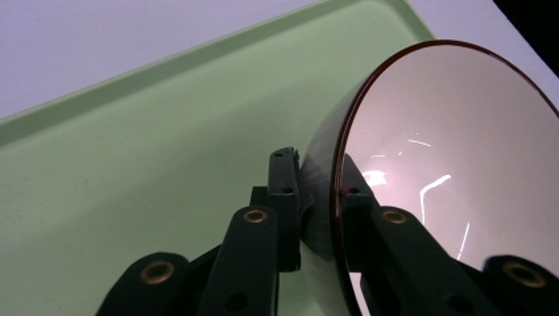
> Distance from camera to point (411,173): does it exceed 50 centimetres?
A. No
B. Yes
A.
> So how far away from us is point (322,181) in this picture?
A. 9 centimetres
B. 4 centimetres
A.
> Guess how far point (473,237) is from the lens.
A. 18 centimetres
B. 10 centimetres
A.
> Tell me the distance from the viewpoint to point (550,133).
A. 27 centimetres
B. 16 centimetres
B.
